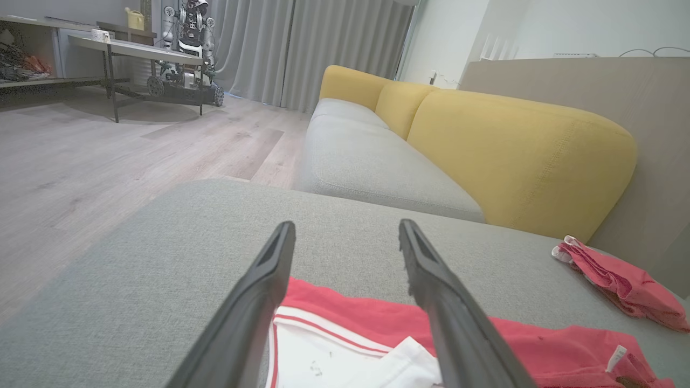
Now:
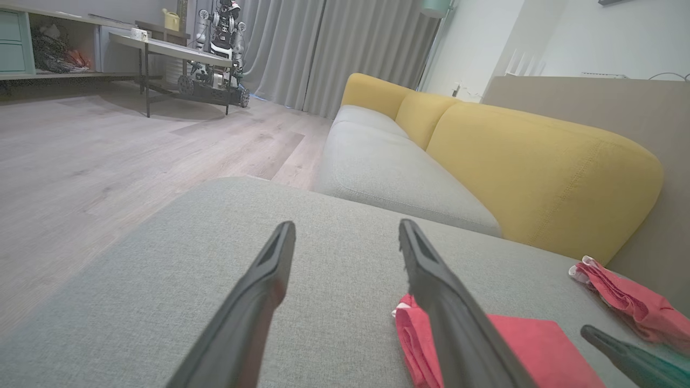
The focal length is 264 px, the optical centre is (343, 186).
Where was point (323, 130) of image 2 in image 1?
[302, 125]
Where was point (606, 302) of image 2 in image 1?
[590, 281]
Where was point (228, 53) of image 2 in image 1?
[198, 50]
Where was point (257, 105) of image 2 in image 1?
[233, 103]
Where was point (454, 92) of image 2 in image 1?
[431, 80]
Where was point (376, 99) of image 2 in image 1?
[354, 91]
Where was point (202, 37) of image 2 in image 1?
[170, 36]
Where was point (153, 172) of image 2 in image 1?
[124, 179]
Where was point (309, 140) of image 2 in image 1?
[289, 136]
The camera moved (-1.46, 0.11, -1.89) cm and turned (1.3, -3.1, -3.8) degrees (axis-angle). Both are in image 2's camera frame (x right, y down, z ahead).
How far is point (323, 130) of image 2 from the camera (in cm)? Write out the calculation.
Same point in image 1: (302, 125)
Lens distortion: small
Without the rotation = (302, 125) rotated by (-1.3, 3.1, 3.8) degrees = (321, 130)
Disparity in x = 321 − 323 = -2 px, too small to triangulate
Estimated depth ≈ 283.0 cm
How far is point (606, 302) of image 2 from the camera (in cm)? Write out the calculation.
Same point in image 1: (590, 281)
Lens distortion: too large to triangulate
Estimated depth ≈ 42.0 cm
